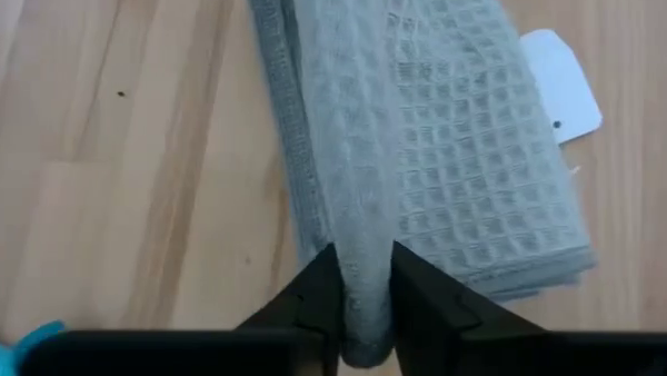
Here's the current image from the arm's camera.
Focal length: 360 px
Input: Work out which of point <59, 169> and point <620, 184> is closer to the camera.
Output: point <620, 184>
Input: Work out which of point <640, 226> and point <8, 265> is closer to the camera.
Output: point <640, 226>
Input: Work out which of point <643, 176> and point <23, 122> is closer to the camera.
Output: point <643, 176>
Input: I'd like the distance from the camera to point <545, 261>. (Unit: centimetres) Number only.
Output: 10.8
